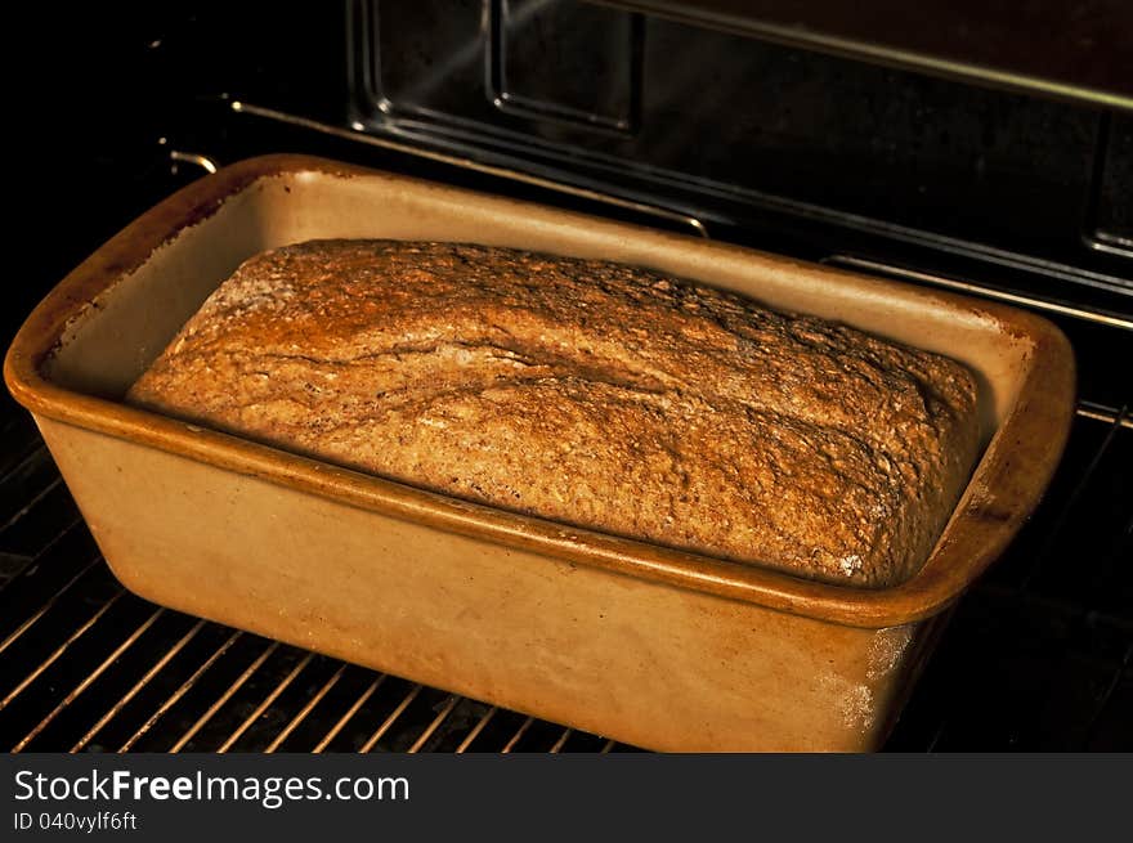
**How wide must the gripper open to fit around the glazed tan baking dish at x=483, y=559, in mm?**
Edge to edge, the glazed tan baking dish at x=483, y=559 spans 117 mm.

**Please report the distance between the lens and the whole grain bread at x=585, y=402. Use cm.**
Measured from the camera, the whole grain bread at x=585, y=402 is 63.3 cm away.

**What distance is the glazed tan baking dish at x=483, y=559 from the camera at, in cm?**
Along the camera's viewing axis, the glazed tan baking dish at x=483, y=559 is 61.0 cm out.

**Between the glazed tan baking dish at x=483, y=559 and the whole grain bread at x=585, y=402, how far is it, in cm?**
The segment joining the whole grain bread at x=585, y=402 and the glazed tan baking dish at x=483, y=559 has a length of 4.9 cm.

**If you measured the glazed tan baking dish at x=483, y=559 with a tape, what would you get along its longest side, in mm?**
In real life, the glazed tan baking dish at x=483, y=559 is about 235 mm long.

